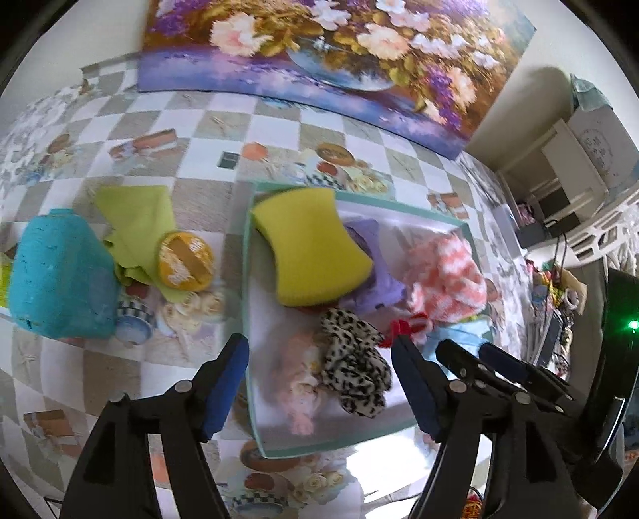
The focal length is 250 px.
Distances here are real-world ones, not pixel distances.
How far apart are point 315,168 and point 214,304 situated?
0.624ft

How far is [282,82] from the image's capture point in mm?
274

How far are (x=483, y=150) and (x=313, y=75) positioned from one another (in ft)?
1.547

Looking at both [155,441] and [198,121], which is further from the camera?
[198,121]

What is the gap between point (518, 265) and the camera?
0.394 meters

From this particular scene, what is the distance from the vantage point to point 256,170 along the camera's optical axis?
0.246 meters

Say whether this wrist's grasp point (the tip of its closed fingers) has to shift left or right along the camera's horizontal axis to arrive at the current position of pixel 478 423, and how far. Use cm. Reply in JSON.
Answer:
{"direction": "right", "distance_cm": 5.0}

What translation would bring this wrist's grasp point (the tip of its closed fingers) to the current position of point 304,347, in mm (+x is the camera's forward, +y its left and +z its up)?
(46, 10, -21)

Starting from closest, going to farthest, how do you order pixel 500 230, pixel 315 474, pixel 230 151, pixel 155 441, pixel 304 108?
pixel 155 441 < pixel 315 474 < pixel 230 151 < pixel 304 108 < pixel 500 230

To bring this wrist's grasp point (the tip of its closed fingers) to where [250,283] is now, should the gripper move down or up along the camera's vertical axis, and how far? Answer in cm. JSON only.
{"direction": "up", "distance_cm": 2.7}

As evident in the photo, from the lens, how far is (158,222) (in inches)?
7.31

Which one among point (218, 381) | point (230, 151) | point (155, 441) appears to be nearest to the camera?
point (218, 381)

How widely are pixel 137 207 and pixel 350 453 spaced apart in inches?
12.36

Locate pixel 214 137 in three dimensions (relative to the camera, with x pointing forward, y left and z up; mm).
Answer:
(242, 125, 164)

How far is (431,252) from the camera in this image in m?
0.217

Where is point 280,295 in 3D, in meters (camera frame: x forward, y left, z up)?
(0.168, 0.027, -0.015)

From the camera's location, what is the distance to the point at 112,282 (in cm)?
14.7

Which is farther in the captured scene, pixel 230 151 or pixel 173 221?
pixel 230 151

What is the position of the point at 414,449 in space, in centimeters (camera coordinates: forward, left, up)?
(20.6, -10.8, -19.6)

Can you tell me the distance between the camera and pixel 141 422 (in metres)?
0.052

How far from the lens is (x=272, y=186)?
0.696 ft

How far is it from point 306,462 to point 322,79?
46.7 cm

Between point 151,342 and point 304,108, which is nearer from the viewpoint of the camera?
point 151,342

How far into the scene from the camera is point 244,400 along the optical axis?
17.6cm

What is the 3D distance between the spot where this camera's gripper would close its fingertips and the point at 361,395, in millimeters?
66

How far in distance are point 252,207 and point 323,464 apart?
24.2cm

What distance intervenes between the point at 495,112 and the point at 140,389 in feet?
2.467
